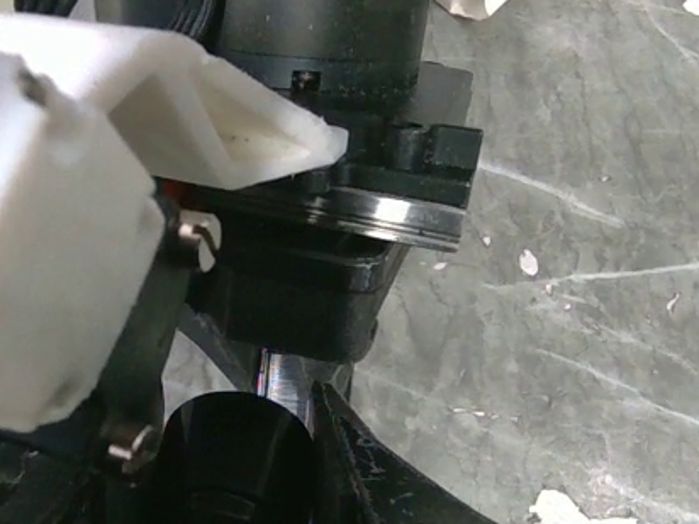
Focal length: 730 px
- Tell me the distance from the camera to the surface at (316, 138).
(a) 192mm
(b) 87mm
- (b) 87mm
- distance from camera to the surface at (106, 521)?
(a) 90mm
(b) 151mm
- (a) 90mm
- Guess how far the surface at (516, 102) is from the lens.
(a) 164mm
(b) 258mm
- (b) 258mm
